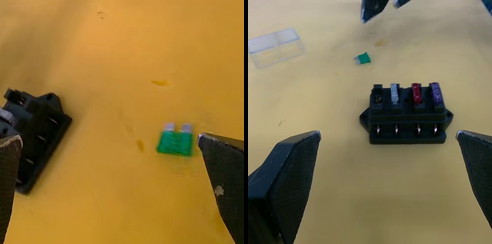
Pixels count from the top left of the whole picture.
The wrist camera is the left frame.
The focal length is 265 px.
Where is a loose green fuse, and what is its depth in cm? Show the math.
Pixel: (172, 141)
Endpoints: (159, 137), (192, 140)
Size in the image = √((192 − 159)² + (140 − 137)²) = 33 px
Actual size ≈ 1.7 cm
Distance from the camera = focal length × actual size / size in the image = 265 × 1.7 / 33 = 13.7 cm
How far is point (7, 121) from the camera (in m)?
0.182
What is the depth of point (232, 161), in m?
0.080
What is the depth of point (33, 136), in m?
0.179
